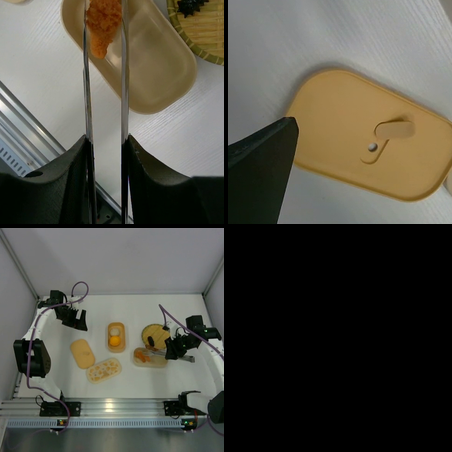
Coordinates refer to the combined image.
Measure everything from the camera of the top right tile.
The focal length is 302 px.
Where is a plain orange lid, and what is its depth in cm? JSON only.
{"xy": [337, 124], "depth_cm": 28.0}
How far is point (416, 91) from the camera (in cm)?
30.1
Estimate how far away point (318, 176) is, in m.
0.292
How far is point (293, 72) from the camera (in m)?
0.258
